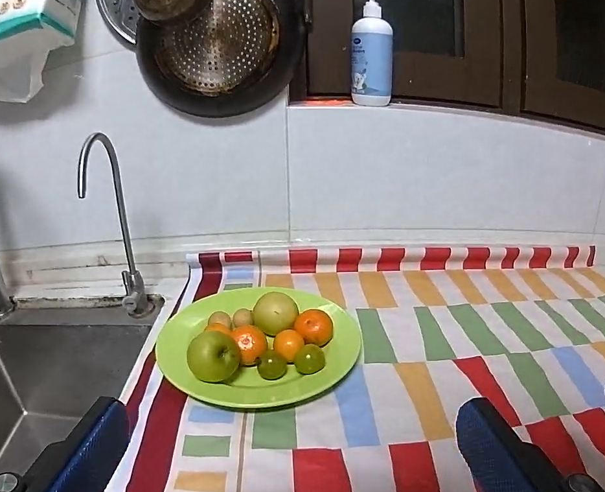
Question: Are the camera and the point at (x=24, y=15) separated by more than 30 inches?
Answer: no

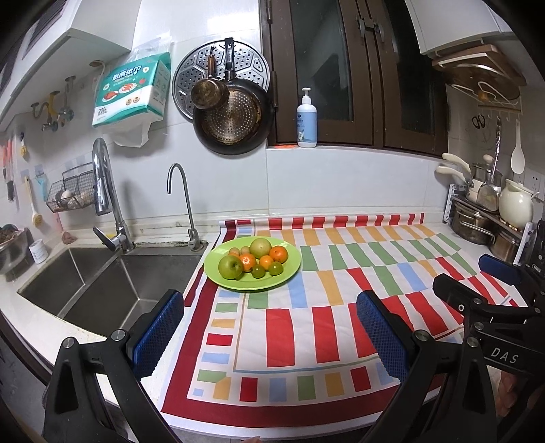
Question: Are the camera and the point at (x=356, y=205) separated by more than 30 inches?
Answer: no

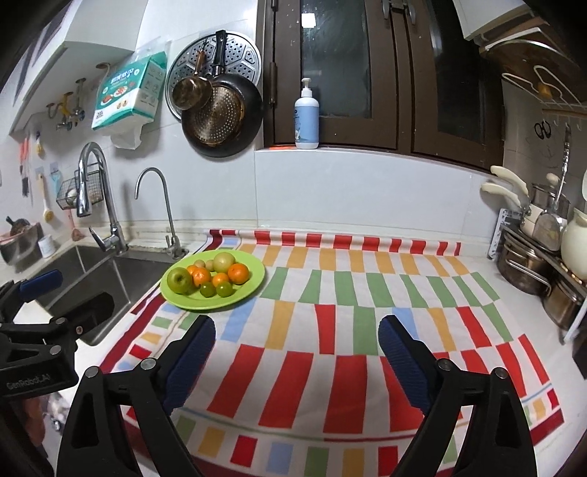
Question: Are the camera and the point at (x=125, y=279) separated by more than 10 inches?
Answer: yes

